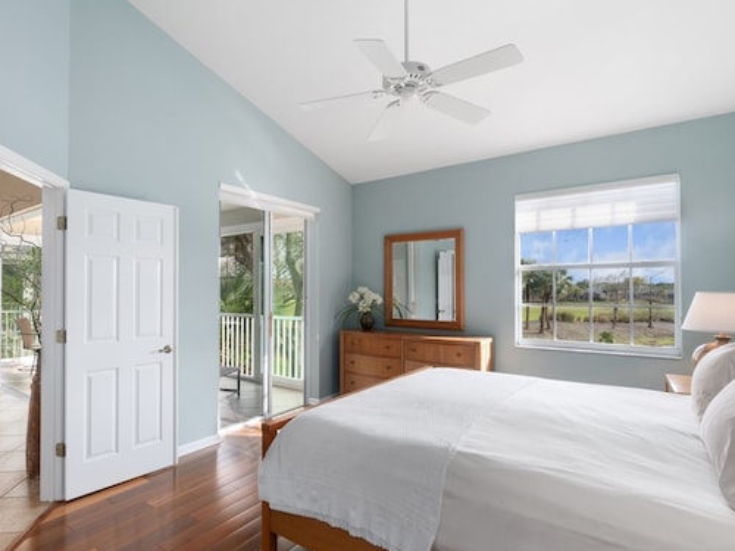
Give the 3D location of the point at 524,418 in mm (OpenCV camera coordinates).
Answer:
(742, 686, 2100)

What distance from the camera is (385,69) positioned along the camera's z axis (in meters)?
2.17

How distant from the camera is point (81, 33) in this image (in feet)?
8.97

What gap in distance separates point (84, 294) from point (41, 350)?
1.48 ft

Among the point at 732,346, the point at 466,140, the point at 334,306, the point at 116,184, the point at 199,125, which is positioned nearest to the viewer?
the point at 732,346

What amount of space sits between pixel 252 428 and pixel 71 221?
2501 mm

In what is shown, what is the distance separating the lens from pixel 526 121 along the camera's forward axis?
13.2ft

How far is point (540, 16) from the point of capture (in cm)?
282

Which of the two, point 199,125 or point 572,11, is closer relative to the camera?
point 572,11

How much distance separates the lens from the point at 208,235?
11.9ft

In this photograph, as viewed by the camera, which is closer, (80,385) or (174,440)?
(80,385)

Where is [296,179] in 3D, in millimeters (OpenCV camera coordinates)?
(-809, -1062, 4662)

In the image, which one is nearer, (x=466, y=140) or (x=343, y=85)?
(x=343, y=85)

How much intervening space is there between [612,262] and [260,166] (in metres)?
3.52

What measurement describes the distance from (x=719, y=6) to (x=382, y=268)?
3.63 meters

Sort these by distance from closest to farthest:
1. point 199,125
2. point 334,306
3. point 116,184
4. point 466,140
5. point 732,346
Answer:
point 732,346 < point 116,184 < point 199,125 < point 466,140 < point 334,306

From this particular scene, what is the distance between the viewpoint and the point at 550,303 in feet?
14.8

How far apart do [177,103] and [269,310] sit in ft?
6.98

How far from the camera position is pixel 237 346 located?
4725 millimetres

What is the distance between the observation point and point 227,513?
2473 millimetres

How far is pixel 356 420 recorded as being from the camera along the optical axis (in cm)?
200

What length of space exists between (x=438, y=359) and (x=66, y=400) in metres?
3.35

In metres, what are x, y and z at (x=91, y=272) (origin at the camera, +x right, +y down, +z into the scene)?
(-1.87, -0.02, 2.70)
